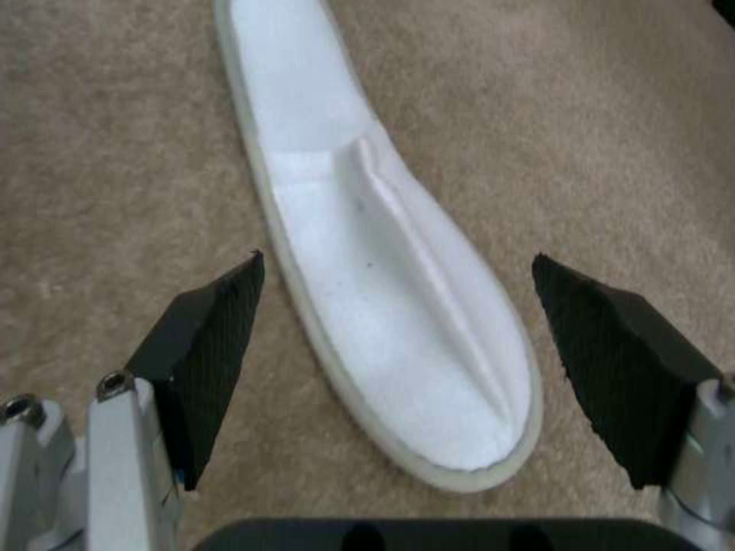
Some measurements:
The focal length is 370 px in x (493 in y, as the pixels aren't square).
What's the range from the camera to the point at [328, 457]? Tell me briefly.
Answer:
Looks like 0.170 meters.
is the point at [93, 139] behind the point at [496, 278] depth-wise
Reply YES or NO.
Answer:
NO
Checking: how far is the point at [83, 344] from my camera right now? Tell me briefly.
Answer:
About 0.156 meters.
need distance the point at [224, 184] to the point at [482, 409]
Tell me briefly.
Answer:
Estimated: 0.166 meters.
